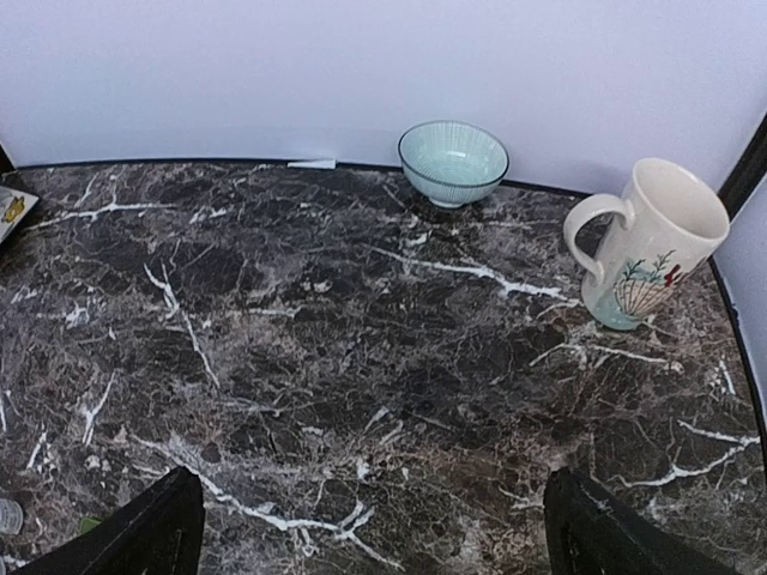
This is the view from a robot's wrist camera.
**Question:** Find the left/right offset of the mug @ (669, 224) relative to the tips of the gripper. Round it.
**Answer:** right 20 centimeters

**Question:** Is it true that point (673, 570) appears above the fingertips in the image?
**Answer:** no

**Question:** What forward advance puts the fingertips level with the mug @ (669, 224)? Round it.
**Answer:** 16 centimeters

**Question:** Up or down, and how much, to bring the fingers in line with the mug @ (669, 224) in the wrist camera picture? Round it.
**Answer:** up 3 centimeters

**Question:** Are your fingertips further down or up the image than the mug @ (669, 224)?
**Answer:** down

